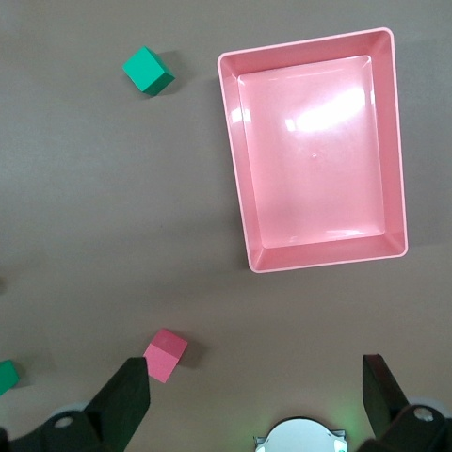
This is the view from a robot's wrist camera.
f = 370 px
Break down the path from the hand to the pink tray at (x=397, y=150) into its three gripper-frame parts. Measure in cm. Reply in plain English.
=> Looks like 18.2 cm to the right, 12.8 cm up and 37.0 cm forward.
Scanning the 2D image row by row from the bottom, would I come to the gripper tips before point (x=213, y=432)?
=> No.
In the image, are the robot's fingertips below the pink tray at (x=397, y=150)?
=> Yes.
